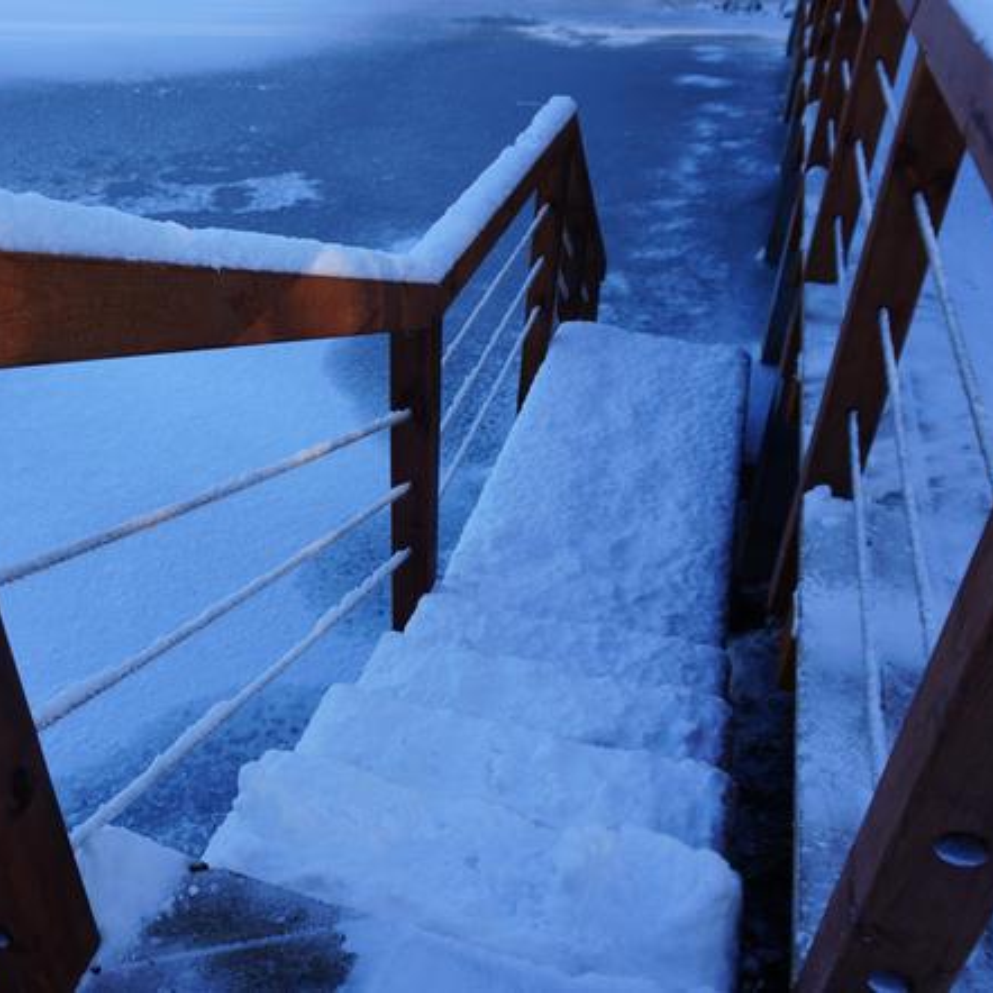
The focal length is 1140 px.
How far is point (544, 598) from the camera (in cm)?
336.3
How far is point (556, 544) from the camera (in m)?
3.58
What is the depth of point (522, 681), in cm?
282.2
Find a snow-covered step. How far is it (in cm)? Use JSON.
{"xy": [517, 769], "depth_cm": 246.4}
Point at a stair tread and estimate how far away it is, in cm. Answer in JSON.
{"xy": [484, 870], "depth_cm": 208.8}
